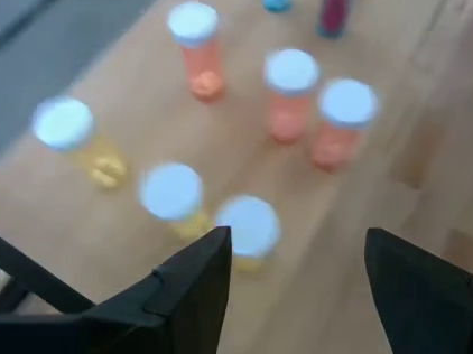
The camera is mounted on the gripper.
Depth-wise, of the small bottle seen at (194, 16) and the white cap seen at (172, 185), the nearer is the white cap.
In reality, the white cap seen at (172, 185) is 2.8 cm wide.
